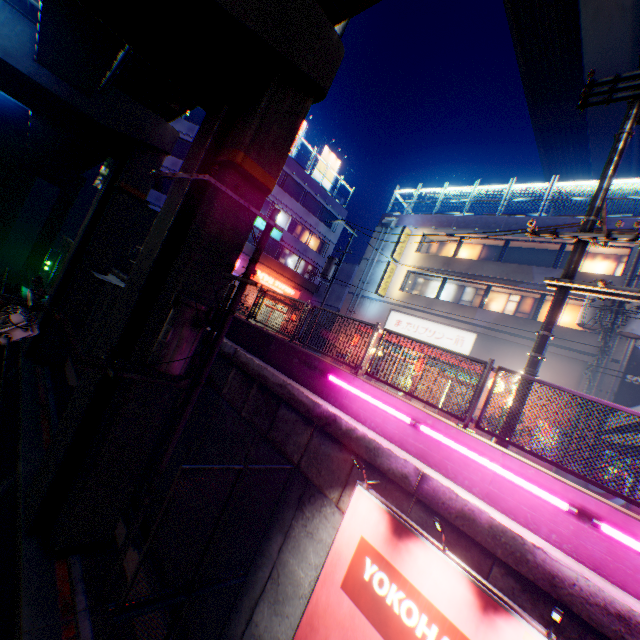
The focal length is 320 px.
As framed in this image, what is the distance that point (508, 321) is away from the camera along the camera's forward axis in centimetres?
1753

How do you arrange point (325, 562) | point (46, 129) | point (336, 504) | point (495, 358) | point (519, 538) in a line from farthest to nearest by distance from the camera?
point (46, 129) → point (495, 358) → point (336, 504) → point (325, 562) → point (519, 538)

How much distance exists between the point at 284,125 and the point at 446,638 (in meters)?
10.8

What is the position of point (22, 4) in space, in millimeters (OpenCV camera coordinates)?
(-12616, -13379, 13570)

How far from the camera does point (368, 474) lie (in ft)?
18.4

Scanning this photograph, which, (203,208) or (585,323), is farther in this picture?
(585,323)

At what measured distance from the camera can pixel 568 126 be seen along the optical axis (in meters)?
26.7

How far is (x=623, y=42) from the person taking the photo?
18641mm

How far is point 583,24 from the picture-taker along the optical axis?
1861 cm

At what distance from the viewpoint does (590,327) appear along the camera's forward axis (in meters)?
12.9

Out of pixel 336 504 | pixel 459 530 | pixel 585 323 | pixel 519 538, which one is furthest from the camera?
pixel 585 323

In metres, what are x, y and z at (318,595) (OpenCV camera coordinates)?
(-0.02, 4.17, 4.84)

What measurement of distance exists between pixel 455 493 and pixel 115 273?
75.1 feet

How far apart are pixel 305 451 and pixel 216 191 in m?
6.81

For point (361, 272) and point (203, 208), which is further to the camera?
point (361, 272)

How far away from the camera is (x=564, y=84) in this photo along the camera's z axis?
23.8m

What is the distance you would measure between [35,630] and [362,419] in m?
7.69

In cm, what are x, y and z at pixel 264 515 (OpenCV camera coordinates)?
(-119, 419, 685)

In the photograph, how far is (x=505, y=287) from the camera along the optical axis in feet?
60.3

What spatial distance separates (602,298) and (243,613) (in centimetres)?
911

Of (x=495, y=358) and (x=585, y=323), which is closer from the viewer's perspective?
(x=585, y=323)

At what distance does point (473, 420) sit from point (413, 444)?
109 centimetres

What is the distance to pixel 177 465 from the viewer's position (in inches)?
376
